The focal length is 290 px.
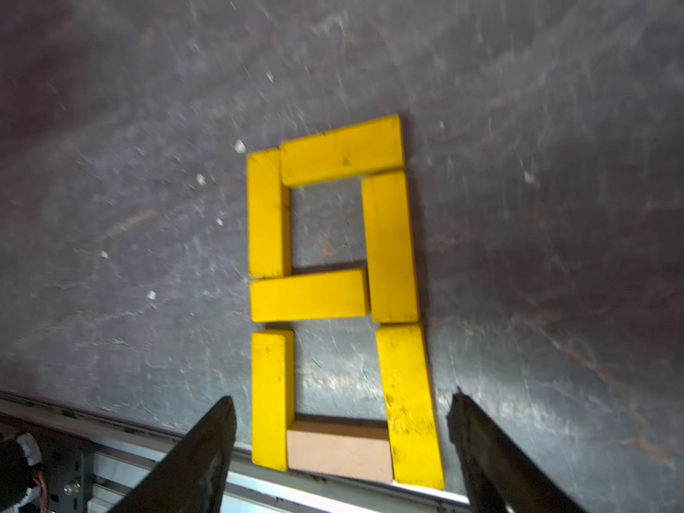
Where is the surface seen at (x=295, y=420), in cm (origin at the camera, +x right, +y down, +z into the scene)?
(-3.5, 11.6, 22.0)

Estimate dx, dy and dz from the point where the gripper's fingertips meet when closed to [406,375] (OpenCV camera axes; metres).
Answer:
(0.041, 0.022, 0.090)

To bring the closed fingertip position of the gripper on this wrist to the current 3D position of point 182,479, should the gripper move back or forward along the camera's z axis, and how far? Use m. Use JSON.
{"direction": "back", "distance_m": 0.029}

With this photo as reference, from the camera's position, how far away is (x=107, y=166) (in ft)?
1.01

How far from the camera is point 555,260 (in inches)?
6.73

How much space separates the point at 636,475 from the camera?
0.15 meters

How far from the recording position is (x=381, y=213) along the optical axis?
7.55 inches

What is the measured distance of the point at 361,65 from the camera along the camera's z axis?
0.706 ft

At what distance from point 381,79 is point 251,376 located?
9.36 inches

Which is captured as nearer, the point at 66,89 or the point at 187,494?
the point at 187,494

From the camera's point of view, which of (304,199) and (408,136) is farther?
(304,199)

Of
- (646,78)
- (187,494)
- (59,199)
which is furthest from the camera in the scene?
(59,199)

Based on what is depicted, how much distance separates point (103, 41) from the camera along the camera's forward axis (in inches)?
12.47

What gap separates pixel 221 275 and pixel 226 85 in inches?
6.29

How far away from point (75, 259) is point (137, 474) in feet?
0.72

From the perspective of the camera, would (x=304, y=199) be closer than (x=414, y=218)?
No

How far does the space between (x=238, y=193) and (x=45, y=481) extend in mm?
336

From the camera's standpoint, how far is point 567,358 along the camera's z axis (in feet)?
0.55

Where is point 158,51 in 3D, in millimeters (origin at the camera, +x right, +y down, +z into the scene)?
(-186, -195, 287)

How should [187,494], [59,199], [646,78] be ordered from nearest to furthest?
[187,494]
[646,78]
[59,199]

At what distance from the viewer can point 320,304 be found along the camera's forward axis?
203 millimetres

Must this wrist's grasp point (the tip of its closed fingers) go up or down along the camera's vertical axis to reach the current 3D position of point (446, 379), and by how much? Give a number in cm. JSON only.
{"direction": "down", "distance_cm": 2.5}

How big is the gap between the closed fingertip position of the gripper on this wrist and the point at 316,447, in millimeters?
131

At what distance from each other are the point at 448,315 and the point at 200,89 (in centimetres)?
28.4

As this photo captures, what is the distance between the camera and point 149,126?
289mm

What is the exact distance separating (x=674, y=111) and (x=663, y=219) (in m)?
0.05

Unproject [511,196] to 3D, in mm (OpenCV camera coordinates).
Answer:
(105, -35, 180)
